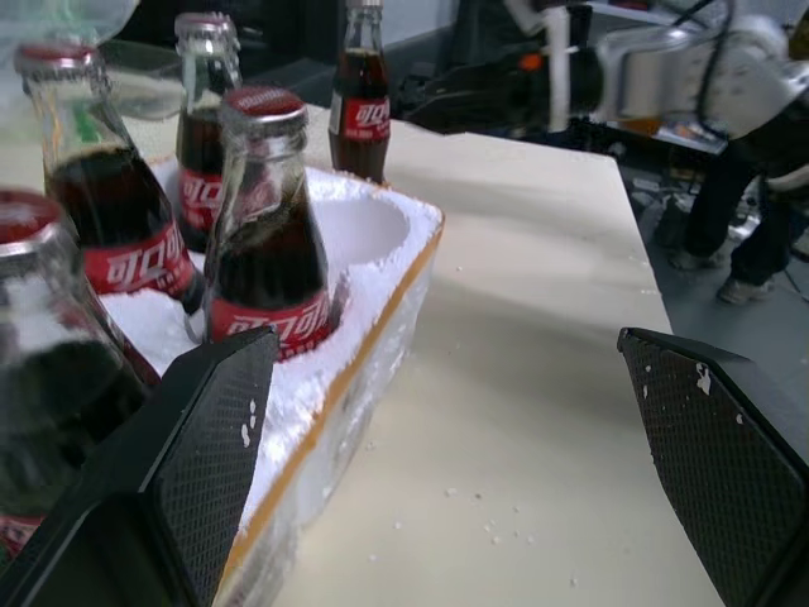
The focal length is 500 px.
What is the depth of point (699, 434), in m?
0.076
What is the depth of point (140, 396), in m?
0.130
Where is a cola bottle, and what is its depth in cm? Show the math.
Pixel: (360, 101)
Opposite edges: (334, 91), (387, 91)
Span in pixels = 387 - 334 = 53 px
Physical span ≈ 4.4 cm
Distance = focal length · physical span / span in pixels = 500 · 4.4 / 53 = 41.5 cm
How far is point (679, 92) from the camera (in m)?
0.343
